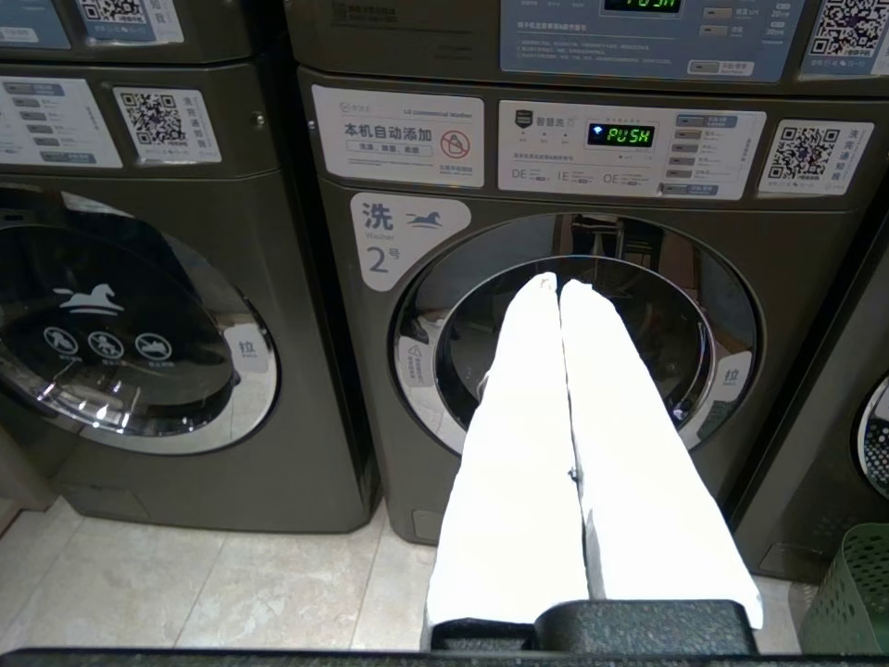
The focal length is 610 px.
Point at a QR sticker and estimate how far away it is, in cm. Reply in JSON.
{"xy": [841, 35], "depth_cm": 57.9}
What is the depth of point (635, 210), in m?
0.715
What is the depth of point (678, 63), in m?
0.598
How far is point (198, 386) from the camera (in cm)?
101.8
